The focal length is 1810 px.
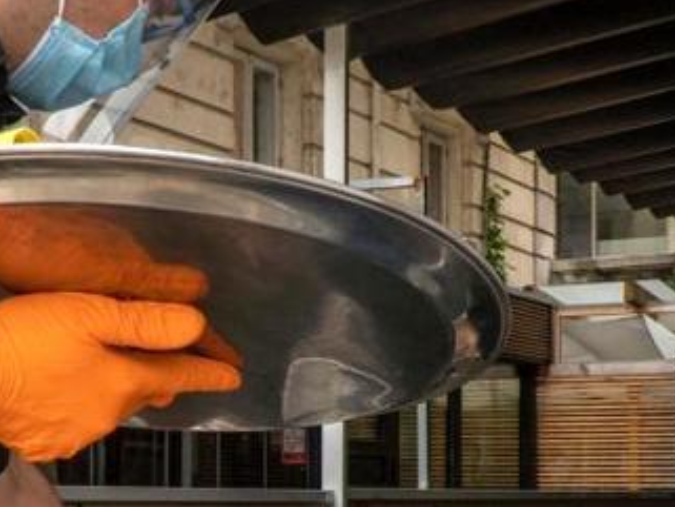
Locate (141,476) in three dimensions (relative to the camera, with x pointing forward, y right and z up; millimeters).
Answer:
(10104, -1096, -1255)

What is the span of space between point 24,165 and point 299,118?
17563 millimetres

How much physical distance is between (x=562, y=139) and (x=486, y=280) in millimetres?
8016

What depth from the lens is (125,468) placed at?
951 centimetres

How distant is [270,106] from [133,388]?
17.2 metres

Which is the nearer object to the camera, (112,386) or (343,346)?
(112,386)

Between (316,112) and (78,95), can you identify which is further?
(316,112)

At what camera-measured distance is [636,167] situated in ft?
35.0

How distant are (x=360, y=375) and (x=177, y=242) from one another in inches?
18.9

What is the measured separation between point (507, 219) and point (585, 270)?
2392 millimetres

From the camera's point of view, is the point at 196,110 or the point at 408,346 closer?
the point at 408,346

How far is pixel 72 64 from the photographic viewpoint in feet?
5.57

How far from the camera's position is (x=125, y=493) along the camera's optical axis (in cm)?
578

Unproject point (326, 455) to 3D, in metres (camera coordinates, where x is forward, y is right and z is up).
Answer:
(7.40, -0.04, -0.82)

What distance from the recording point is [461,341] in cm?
170

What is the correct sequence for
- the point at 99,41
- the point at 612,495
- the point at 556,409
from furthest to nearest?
the point at 556,409 > the point at 612,495 > the point at 99,41

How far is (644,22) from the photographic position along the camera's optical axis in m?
7.63

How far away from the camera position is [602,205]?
2837cm

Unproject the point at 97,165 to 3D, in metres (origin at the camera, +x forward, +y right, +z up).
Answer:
(1.23, -0.16, 0.06)

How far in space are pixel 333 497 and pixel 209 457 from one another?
14.3 ft

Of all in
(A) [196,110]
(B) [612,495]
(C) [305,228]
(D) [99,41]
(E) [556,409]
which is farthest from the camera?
(A) [196,110]

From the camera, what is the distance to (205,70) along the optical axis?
670 inches

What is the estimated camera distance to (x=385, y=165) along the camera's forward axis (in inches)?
813
